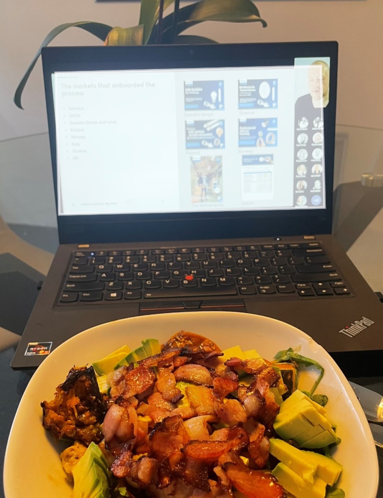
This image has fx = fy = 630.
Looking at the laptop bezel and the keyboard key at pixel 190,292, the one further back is the laptop bezel.
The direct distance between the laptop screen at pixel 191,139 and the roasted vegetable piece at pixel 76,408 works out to three hundred seventy millimetres.
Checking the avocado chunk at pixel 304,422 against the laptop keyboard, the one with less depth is the avocado chunk.
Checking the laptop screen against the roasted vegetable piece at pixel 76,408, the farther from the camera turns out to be the laptop screen.
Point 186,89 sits seven hundred sixteen millimetres from the camera.
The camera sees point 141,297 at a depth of six hundred twenty millimetres.
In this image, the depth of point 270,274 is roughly six hundred forty-nine millimetres.
